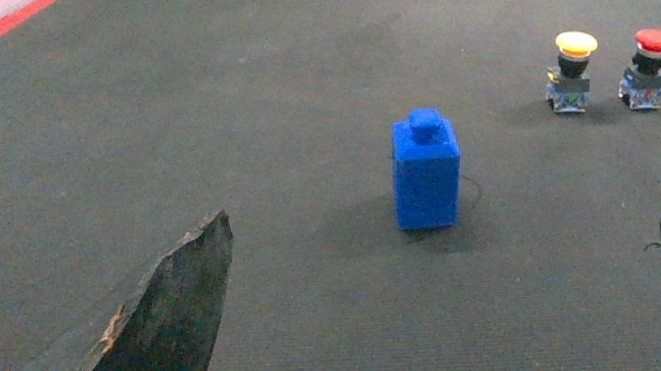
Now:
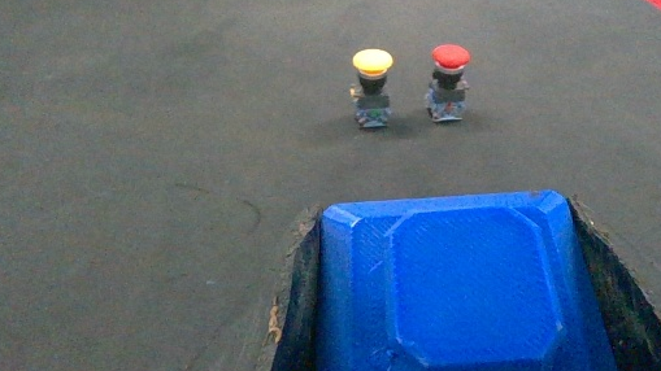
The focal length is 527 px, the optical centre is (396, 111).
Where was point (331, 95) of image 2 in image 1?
[515, 82]
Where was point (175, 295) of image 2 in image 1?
[420, 257]
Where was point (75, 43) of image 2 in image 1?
[254, 33]
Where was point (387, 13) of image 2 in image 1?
[545, 10]
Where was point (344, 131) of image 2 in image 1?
[540, 115]
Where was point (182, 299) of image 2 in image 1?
[428, 261]
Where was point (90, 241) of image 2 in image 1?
[322, 204]
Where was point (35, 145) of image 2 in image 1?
[246, 119]
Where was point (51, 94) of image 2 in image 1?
[246, 75]
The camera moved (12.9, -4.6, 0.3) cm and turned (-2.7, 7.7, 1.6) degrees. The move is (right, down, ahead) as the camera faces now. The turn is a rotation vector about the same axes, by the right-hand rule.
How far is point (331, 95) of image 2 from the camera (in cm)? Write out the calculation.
Same point in image 1: (515, 82)
Lens distortion: small
Corrected for the turn = (515, 82) rotated by (2.7, -7.7, -1.6) degrees = (441, 56)
Shift in x = 441 - 331 = 110 px
Pixels from centre = 441 - 396 = 45 px
Depth = (focal length × move right - pixels from centre × move ahead) / shift = (527 × 12.9 - 45 × 0.3) / 110 = (6798.3 - 13.5) / 110 = 6784.8 / 110 = 61.7 cm
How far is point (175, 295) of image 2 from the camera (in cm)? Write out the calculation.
Same point in image 1: (420, 257)
Lens distortion: small
Corrected for the turn = (420, 257) rotated by (2.7, -7.7, -1.6) degrees = (353, 231)
Shift in x = 353 - 175 = 178 px
Pixels from centre = 353 - 396 = -43 px
Depth = (focal length × move right - pixels from centre × move ahead) / shift = (527 × 12.9 - (-43) × 0.3) / 178 = (6798.3 - (-12.9)) / 178 = 6811.2 / 178 = 38.3 cm
